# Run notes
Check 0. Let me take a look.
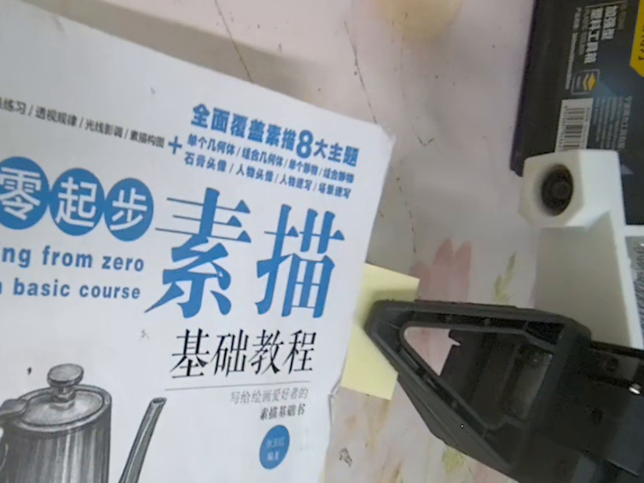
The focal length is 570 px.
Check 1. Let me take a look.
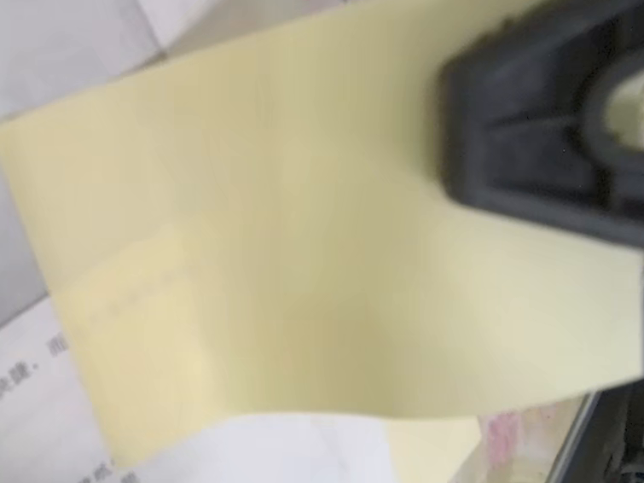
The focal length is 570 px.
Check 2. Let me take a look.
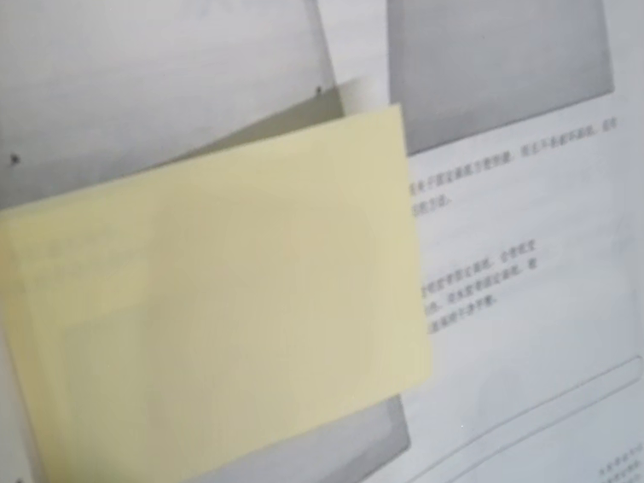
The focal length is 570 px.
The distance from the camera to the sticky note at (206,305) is 10.7 cm.
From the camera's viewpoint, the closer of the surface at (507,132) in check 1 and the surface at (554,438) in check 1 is the surface at (507,132) in check 1.
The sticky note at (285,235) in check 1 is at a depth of 8.7 cm.
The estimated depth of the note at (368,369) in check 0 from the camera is 26.6 cm.
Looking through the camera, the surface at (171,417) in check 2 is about 10.5 cm away.
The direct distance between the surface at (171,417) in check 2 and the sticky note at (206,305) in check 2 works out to 2.1 cm.
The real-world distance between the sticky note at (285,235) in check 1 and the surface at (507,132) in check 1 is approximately 3.0 cm.
